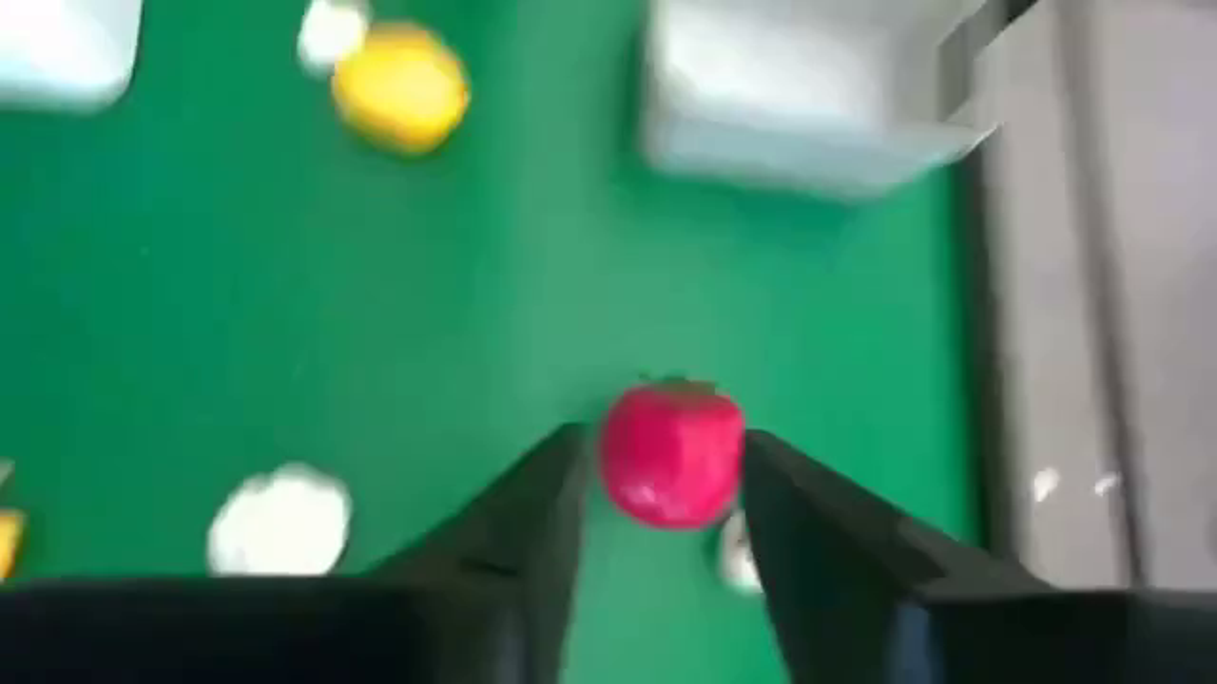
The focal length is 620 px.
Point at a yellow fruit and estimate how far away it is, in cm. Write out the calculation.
Position in the image: (400, 84)
Edges: (364, 131), (442, 45)
Size in the image = sqrt((442 - 364)**2 + (131 - 45)**2) = 116 px
Real size ~ 6.5 cm
Distance = focal length * real size / size in the image = 620 * 6.5 / 116 = 34.7 cm
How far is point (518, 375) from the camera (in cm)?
34.5
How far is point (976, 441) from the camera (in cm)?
39.1
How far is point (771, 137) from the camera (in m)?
0.351
